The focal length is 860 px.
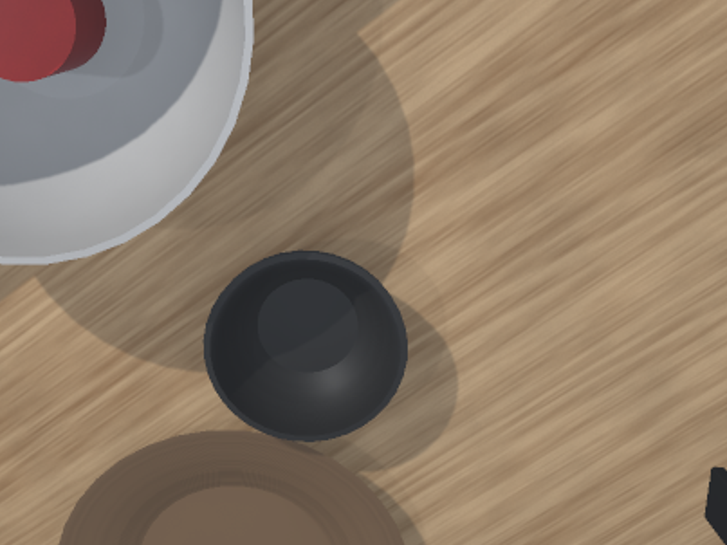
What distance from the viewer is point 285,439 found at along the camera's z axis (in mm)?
404

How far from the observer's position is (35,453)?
0.44 meters

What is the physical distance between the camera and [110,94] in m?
0.38

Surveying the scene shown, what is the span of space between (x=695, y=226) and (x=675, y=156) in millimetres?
36

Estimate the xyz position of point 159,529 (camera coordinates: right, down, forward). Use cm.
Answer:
(-10.7, 13.4, 45.1)

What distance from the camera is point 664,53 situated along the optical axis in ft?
1.27

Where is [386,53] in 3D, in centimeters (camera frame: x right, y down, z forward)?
(1.0, -9.7, 38.2)

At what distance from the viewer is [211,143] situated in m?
0.33

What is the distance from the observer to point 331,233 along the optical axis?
0.41m

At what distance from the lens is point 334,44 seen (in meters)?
0.38

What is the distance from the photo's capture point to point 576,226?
1.344 feet
